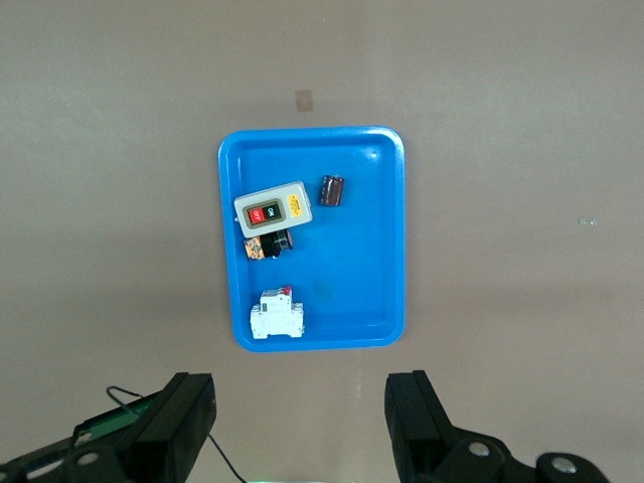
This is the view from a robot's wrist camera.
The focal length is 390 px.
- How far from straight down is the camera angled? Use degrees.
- roughly 11 degrees
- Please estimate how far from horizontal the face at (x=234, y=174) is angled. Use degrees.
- roughly 62 degrees
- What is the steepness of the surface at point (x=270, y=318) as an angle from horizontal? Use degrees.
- roughly 4 degrees
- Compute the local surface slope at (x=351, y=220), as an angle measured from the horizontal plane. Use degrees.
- roughly 0 degrees
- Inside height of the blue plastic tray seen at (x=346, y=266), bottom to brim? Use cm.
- roughly 3.1cm
